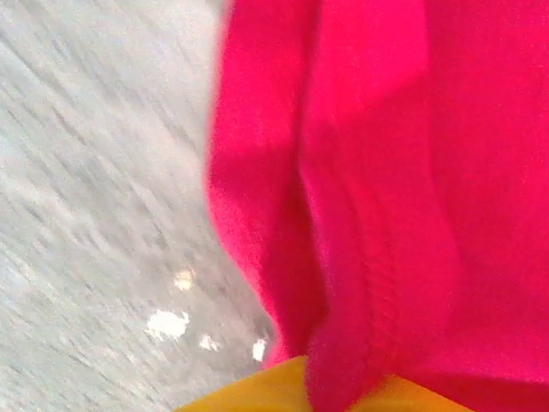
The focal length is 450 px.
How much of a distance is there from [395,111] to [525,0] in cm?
3.9

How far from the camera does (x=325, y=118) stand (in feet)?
0.343

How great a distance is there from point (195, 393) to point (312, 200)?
64mm

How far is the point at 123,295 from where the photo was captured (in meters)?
0.121

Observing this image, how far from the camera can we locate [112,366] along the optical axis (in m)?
0.125

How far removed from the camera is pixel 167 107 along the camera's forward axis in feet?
0.365

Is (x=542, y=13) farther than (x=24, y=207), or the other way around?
(x=24, y=207)

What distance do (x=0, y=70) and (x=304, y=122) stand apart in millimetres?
74

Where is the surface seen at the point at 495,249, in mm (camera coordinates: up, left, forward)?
(-11, -56, 108)

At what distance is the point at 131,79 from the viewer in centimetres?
11.1

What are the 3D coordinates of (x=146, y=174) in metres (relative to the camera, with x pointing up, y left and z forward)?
(0.008, 0.031, 0.115)

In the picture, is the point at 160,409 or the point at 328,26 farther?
the point at 160,409

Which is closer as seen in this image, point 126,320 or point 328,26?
point 328,26

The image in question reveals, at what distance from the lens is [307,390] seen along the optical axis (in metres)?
0.073

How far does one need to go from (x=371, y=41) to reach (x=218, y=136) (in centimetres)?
4.2

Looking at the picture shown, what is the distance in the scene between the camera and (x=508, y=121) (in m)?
0.102

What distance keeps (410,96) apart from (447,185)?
23 mm

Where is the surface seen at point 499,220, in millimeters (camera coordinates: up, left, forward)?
(-4, -56, 106)

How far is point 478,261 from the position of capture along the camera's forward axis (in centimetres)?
10.8

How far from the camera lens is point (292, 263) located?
10.7cm
